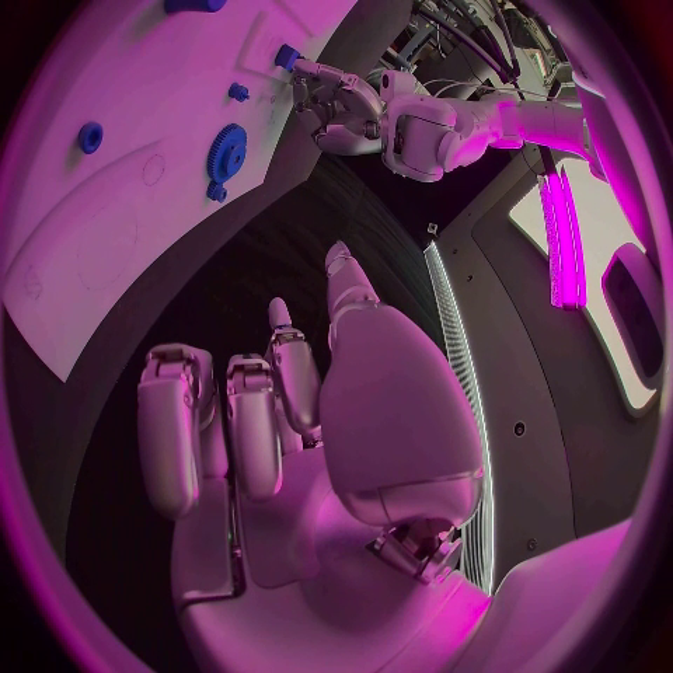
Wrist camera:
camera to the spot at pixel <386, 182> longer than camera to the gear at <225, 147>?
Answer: Yes
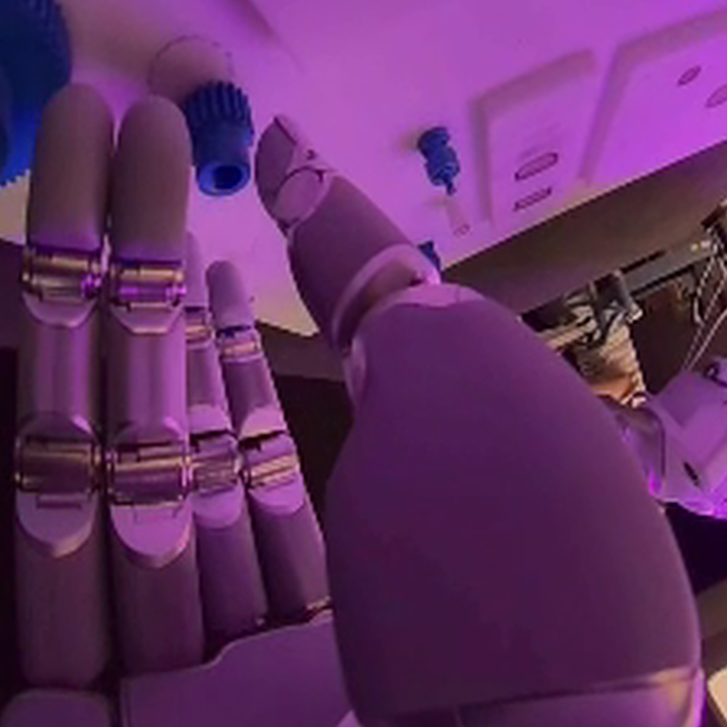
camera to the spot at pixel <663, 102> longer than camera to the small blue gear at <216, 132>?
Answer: Yes
